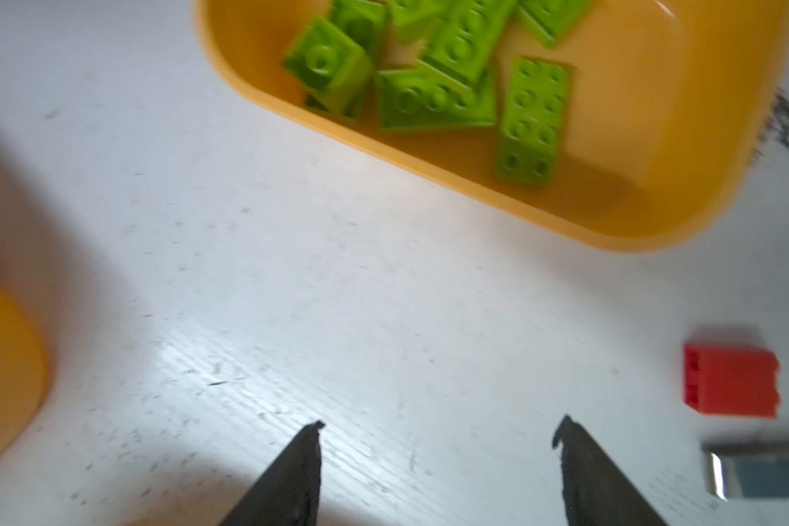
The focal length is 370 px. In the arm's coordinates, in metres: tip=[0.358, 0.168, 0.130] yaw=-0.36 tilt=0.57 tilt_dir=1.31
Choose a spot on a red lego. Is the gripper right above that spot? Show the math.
Red lego: pixel (729, 372)
Where the gripper would land: (453, 349)
Offset right in the image ≈ 0.143 m
Offset up in the image ≈ -0.008 m
Image right, in the arm's axes = (cos(yaw), sin(yaw)) = (cos(-0.36), sin(-0.36)) = (0.936, -0.352)
Image up, in the arm's axes = (-sin(yaw), cos(yaw)) = (0.352, 0.936)
Move = offset right × image right + offset up × image up = 0.143 × (0.936, -0.352) + (-0.008) × (0.352, 0.936) = (0.131, -0.058) m
Target = tip + move = (0.358, 0.168) + (0.131, -0.058) = (0.489, 0.110) m
Distance to move = √(0.131² + (-0.058)²) = 0.143 m
Lined up (within 0.02 m)? 0.143 ≥ 0.02, so no
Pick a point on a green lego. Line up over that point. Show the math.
Green lego: pixel (555, 3)
Where the gripper would land: (453, 349)
Offset right in the image ≈ 0.060 m
Offset up in the image ≈ 0.179 m
Image right, in the arm's axes = (cos(yaw), sin(yaw)) = (cos(-0.36), sin(-0.36)) = (0.936, -0.352)
Image up, in the arm's axes = (-sin(yaw), cos(yaw)) = (0.352, 0.936)
Move = offset right × image right + offset up × image up = 0.060 × (0.936, -0.352) + 0.179 × (0.352, 0.936) = (0.119, 0.146) m
Target = tip + move = (0.358, 0.168) + (0.119, 0.146) = (0.477, 0.314) m
Distance to move = √(0.119² + 0.146²) = 0.188 m
Lined up already (within 0.02 m)? 0.188 ≥ 0.02, so no
